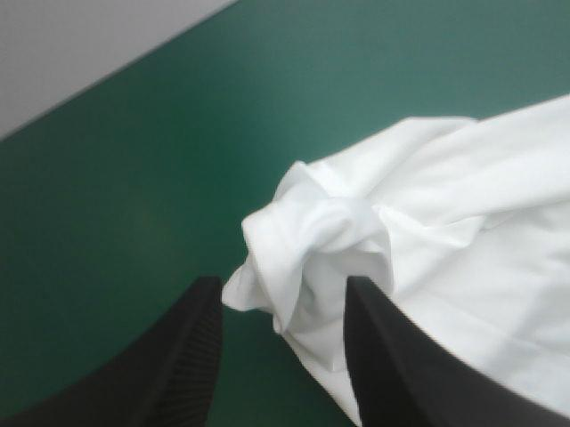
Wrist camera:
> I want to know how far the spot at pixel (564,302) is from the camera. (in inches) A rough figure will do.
It's about 11 inches away.
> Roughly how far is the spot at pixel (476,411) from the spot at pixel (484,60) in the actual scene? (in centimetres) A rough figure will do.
About 35 centimetres apart.
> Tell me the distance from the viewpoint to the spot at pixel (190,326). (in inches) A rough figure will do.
Roughly 3 inches.
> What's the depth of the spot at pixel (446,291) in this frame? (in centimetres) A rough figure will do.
The camera is 29 centimetres from the spot at pixel (446,291).
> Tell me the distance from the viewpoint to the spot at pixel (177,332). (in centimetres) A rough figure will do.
Maybe 9 centimetres.
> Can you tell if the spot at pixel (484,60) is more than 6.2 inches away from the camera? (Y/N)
Y.
